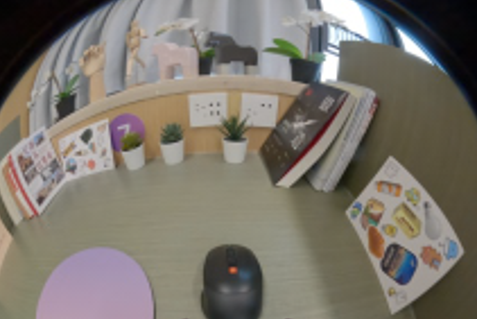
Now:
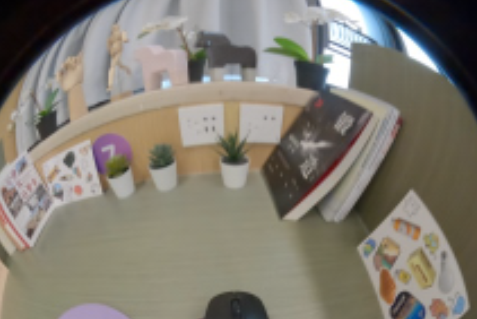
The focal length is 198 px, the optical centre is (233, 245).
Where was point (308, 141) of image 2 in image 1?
[298, 122]
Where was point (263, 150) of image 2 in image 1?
[261, 133]
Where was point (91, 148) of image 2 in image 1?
[108, 126]
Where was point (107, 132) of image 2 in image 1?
[124, 112]
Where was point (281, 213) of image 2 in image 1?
[274, 181]
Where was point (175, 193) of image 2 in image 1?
[181, 167]
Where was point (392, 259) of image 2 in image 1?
[377, 216]
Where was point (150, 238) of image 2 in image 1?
[156, 197]
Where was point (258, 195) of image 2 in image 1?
[255, 169]
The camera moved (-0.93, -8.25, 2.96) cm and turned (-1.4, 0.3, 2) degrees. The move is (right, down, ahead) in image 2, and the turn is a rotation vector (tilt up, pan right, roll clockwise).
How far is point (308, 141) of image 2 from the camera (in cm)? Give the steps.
In image 1: (298, 122)
Lens distortion: too large to triangulate
Depth by eye ≈ 29.8 cm
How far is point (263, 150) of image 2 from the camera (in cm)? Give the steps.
In image 1: (261, 133)
Lens distortion: too large to triangulate
Depth by eye ≈ 40.5 cm
